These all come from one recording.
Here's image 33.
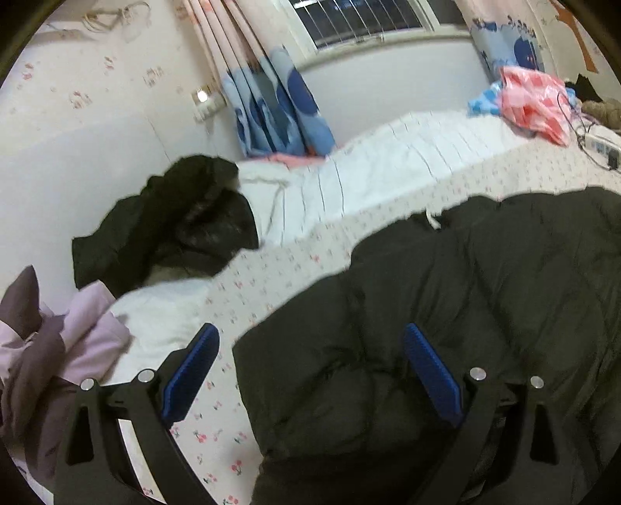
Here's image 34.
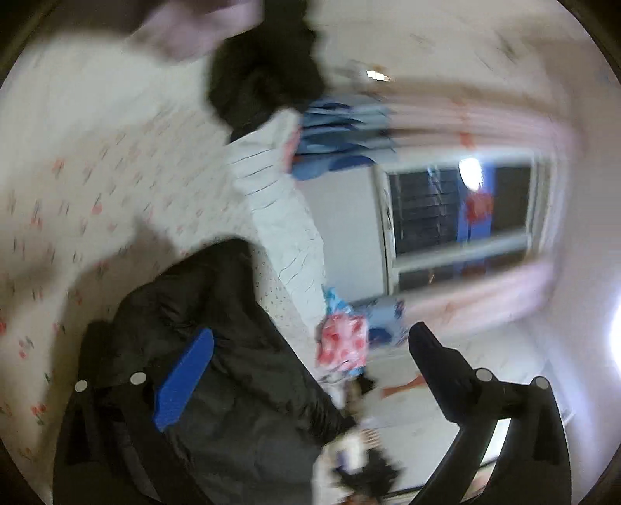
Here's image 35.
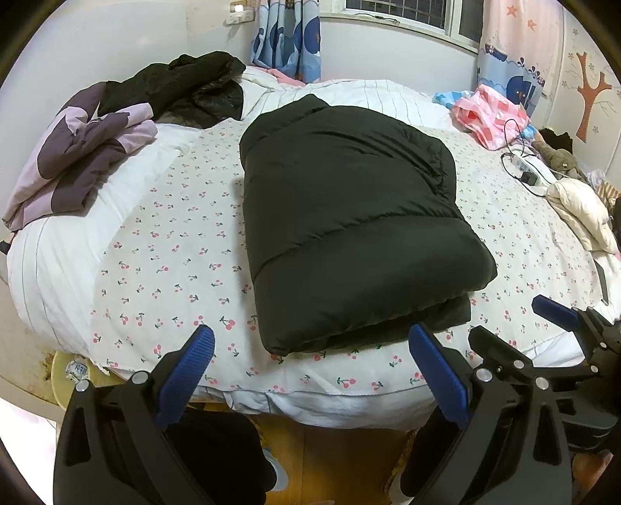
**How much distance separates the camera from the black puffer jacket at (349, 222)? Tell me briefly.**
Depth: 0.176 m.

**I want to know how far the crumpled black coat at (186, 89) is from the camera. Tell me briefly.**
I'd say 0.548 m.

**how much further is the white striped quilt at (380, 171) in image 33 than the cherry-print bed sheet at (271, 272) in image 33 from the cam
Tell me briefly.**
About 0.119 m further away.

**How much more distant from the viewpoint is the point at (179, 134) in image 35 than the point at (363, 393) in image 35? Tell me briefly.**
Depth difference is 0.306 m.

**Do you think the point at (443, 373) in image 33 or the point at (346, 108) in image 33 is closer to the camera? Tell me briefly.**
The point at (443, 373) in image 33 sits closer.

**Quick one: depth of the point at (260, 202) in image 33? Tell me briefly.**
Depth: 0.619 m.

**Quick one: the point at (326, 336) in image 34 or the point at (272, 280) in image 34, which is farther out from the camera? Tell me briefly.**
The point at (326, 336) in image 34.

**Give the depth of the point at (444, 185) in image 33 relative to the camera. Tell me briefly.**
Roughly 0.428 m.

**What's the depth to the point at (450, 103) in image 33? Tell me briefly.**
I'd say 0.753 m.

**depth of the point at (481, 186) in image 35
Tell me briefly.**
About 0.475 m.

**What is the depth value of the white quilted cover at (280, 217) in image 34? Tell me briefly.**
Somewhere near 0.798 m.

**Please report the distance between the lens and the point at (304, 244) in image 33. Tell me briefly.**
0.469 m or so.

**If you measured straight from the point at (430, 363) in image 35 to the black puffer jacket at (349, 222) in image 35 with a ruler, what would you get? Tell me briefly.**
My estimate is 0.118 m.

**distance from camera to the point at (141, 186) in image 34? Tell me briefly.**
I'd estimate 0.229 m.

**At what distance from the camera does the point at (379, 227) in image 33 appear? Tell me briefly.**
0.410 m from the camera.

